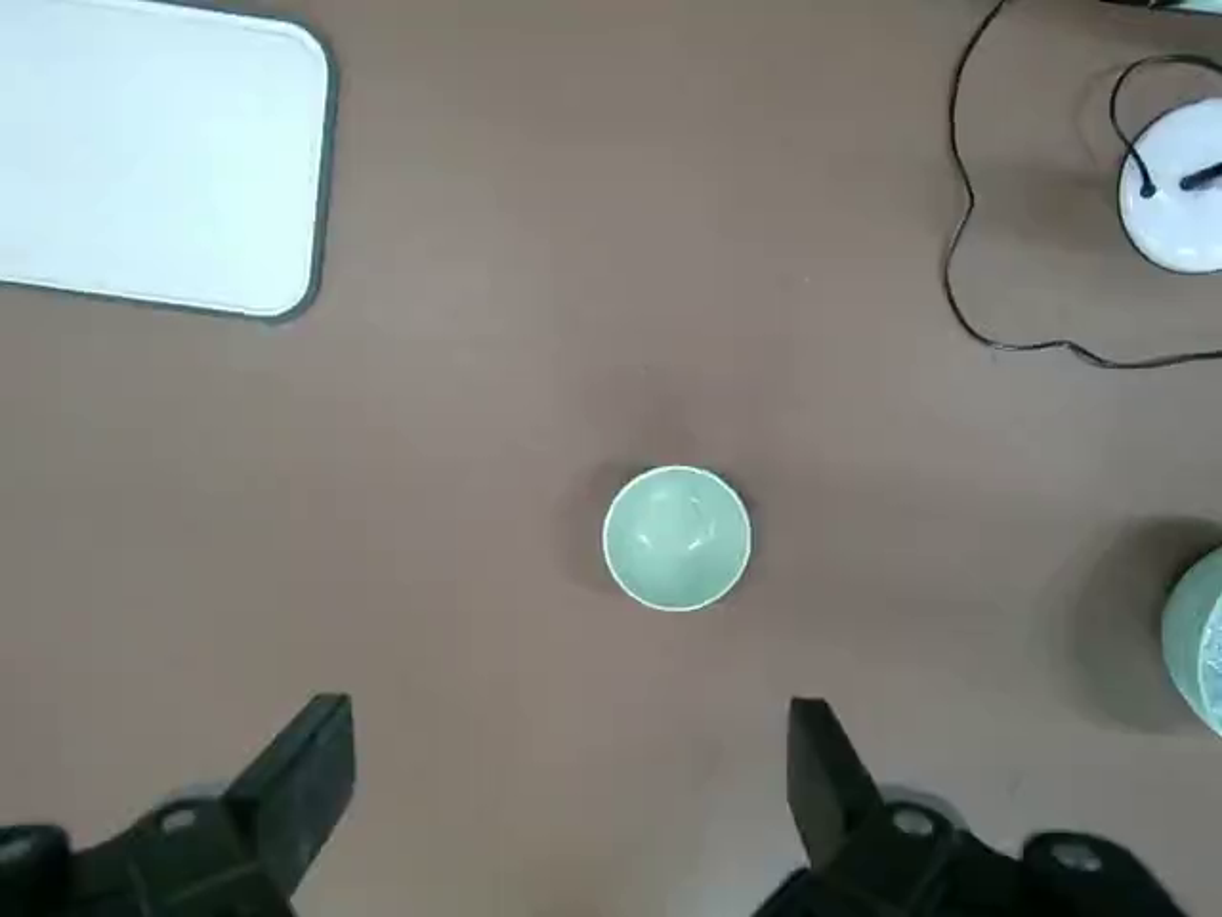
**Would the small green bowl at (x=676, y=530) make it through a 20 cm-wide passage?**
yes

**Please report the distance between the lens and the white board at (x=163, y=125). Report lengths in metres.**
0.611 m or so.

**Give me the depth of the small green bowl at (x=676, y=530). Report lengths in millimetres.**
It's about 643 mm away.

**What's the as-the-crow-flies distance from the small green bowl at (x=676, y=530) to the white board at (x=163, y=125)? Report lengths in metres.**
About 0.548 m, straight-line.

